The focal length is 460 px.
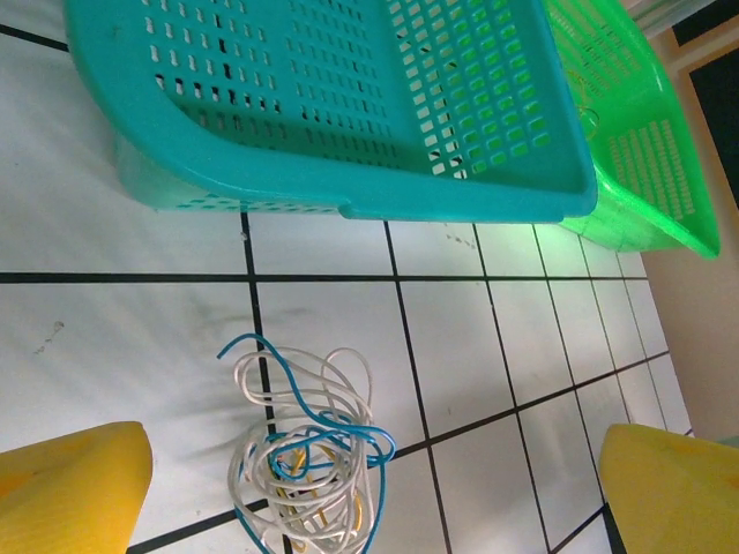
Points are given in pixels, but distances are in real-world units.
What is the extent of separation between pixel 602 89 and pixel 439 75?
1.226 feet

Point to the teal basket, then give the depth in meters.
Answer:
(348, 104), 0.294 meters

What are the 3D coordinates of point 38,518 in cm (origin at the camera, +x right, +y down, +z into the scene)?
(-4.7, 3.4, 6.4)

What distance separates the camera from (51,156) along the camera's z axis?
175 mm

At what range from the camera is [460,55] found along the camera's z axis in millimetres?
302

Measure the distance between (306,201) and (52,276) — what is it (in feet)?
0.36

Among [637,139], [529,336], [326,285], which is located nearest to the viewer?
[326,285]

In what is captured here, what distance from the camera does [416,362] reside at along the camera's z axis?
0.914 ft

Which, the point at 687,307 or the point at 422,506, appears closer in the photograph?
the point at 422,506

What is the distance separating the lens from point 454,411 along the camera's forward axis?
291 mm

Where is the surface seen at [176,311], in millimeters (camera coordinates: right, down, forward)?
(-80, 13, 192)

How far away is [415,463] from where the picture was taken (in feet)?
0.84

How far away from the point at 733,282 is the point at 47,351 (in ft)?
2.46

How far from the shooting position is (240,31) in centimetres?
25.0

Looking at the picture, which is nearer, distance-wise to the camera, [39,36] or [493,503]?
[39,36]

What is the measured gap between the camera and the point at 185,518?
0.569 ft

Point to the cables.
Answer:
[303, 456]

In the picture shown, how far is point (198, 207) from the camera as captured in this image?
0.618ft

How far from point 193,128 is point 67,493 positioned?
0.240 feet
